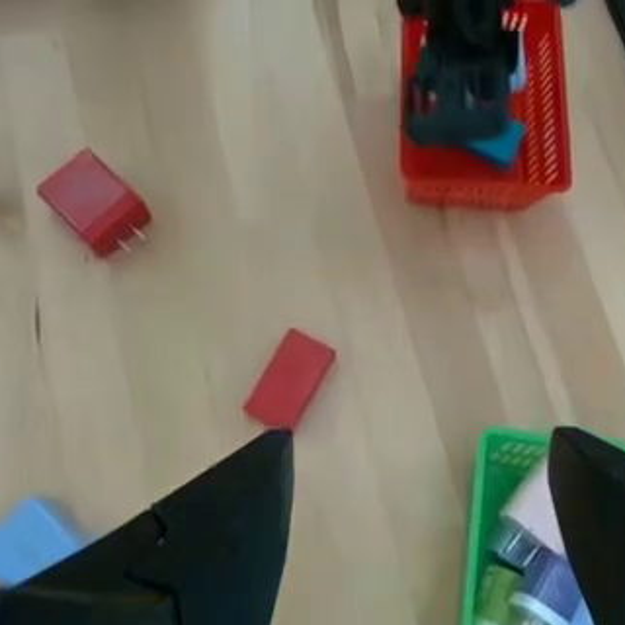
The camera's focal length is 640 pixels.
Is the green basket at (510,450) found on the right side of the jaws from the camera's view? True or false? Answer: true
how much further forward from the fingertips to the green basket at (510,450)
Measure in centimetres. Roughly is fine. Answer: The remaining forward travel before the fingers are even with the green basket at (510,450) is 24 centimeters.
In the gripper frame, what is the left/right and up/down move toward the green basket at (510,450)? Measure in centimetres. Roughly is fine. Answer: In the gripper's own frame, pointing the fingers straight at the green basket at (510,450) calls for a shift of 7 centimeters to the right and 14 centimeters down.
